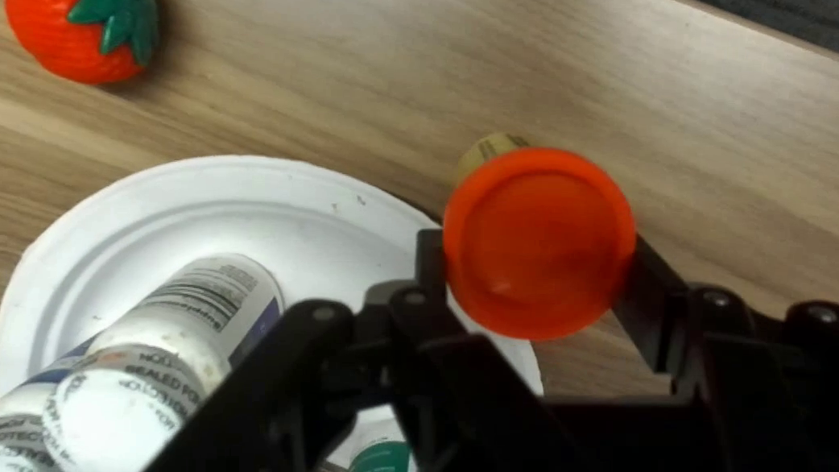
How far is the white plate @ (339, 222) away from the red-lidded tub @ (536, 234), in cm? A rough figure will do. 9 centimeters
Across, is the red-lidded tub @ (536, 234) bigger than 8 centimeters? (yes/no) no
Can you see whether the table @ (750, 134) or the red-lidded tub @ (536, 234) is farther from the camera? the table
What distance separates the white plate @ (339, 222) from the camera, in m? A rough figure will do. 0.21 meters
